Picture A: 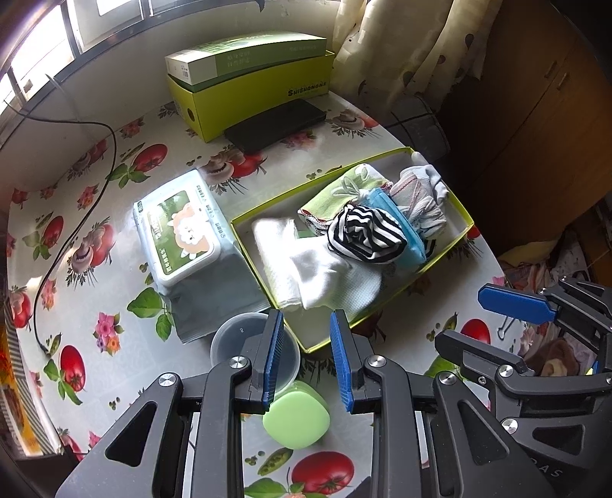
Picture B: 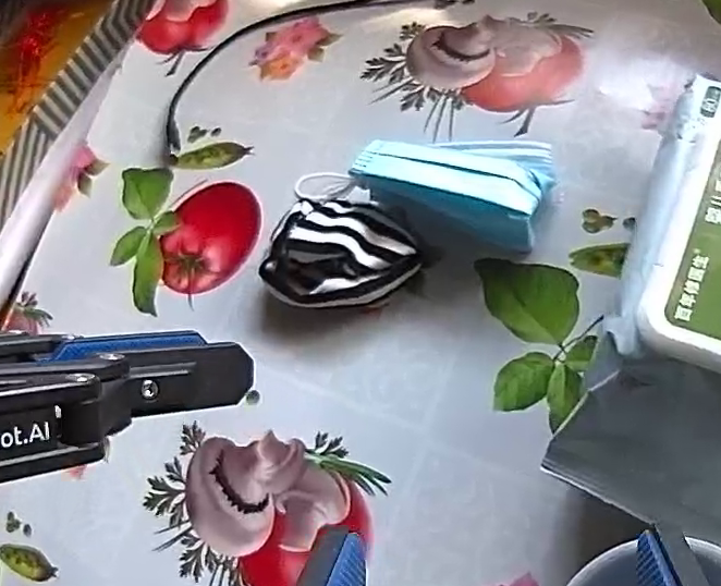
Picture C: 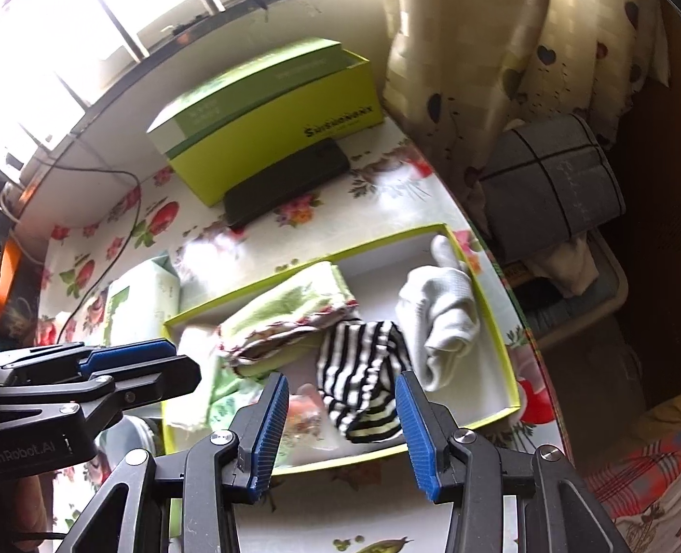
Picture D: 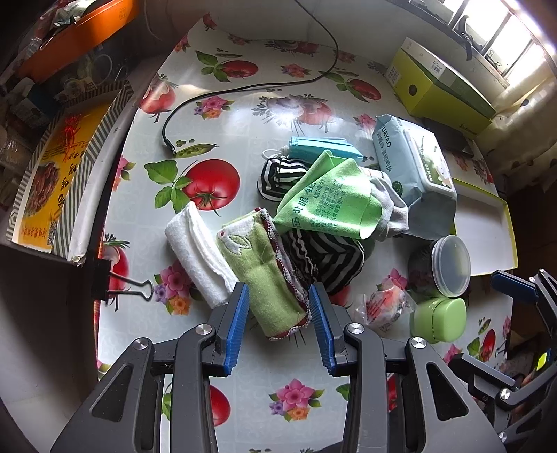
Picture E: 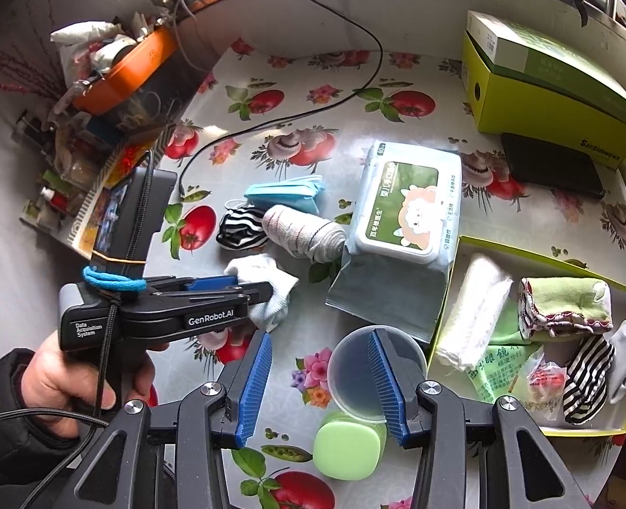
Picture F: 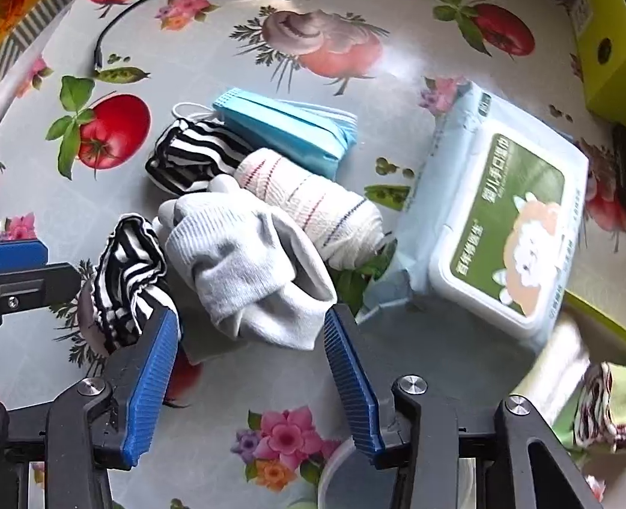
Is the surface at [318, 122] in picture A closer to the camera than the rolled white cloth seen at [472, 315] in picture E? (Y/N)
N.
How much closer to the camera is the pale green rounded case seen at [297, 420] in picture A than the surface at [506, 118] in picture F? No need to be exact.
2cm.
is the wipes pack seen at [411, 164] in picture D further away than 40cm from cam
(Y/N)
N.
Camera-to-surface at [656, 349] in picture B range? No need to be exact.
Roughly 18cm.
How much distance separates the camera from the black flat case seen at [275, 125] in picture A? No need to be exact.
Roughly 33cm.
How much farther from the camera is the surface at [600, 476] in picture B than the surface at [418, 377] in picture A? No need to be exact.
14cm.
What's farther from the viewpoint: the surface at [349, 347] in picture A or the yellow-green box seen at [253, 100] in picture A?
The yellow-green box seen at [253, 100] in picture A.
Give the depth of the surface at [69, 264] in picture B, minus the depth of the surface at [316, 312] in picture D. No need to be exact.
30cm.
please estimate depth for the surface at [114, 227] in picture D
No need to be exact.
Roughly 21cm.
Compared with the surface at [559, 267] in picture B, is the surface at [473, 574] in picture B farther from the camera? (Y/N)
N.
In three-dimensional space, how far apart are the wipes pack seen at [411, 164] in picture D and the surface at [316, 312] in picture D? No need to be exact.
Roughly 21cm.
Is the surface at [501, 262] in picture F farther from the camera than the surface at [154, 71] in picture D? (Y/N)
N.
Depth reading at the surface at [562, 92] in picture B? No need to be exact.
Roughly 32cm.
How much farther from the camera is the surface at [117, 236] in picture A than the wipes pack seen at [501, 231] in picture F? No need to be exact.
10cm.
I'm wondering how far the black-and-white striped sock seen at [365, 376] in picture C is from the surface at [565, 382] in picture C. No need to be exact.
Roughly 59cm.
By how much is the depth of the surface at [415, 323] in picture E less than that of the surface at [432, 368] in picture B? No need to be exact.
8cm.
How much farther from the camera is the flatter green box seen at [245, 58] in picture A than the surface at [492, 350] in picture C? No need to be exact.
5cm.
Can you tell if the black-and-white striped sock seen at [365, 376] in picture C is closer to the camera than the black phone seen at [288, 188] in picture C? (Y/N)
Y.
